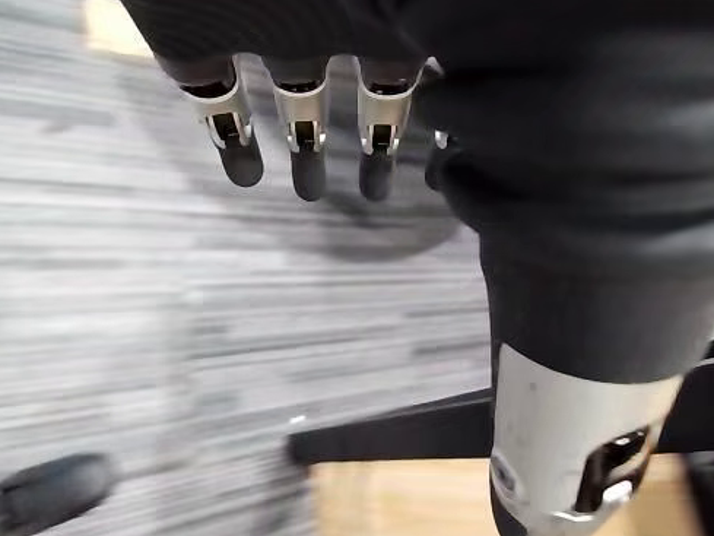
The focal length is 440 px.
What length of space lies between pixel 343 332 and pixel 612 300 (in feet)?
2.193

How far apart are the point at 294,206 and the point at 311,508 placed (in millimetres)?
482

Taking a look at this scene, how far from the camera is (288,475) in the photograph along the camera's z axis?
0.595 m

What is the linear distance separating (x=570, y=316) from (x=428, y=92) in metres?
0.040

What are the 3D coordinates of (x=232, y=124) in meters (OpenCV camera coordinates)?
(-0.041, -0.046, 0.149)

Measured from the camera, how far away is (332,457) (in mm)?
525

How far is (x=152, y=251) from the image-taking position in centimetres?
63.5

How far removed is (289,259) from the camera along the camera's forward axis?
2.403 feet

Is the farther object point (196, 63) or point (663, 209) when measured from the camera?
point (196, 63)

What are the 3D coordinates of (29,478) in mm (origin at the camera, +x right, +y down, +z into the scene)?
(-345, 222, 449)

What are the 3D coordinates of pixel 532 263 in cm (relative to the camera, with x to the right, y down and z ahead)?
(2.6, -0.1, 6.7)

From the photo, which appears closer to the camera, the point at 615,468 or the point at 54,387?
the point at 615,468

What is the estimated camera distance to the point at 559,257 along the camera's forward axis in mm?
63

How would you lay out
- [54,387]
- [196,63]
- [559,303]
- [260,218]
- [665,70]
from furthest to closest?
[260,218] > [54,387] > [196,63] > [559,303] > [665,70]

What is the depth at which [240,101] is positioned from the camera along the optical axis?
0.139 meters

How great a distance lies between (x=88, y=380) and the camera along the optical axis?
1.770ft

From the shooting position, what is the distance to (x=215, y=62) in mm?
104

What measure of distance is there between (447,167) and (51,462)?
0.599 metres

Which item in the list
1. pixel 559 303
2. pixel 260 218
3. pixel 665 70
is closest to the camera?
pixel 665 70

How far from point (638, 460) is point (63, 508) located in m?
0.558

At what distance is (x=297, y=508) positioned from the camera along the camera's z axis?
23.00 inches

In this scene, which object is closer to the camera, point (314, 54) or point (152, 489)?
point (314, 54)

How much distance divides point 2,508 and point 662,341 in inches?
22.19
